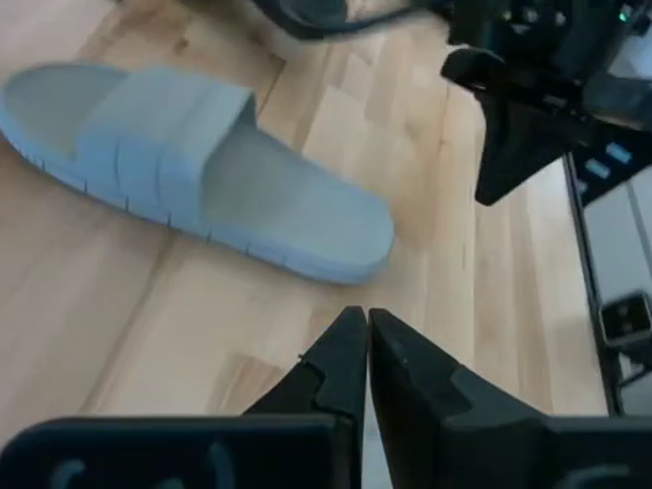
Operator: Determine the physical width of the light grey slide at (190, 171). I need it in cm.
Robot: 9.9 centimetres.
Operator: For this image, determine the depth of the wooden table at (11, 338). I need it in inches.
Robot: 8.4 inches.
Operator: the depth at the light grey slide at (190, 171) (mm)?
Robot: 251 millimetres.
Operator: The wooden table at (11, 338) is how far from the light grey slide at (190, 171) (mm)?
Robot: 123 millimetres.
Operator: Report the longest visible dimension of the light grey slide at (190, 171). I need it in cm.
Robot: 26.6 centimetres.
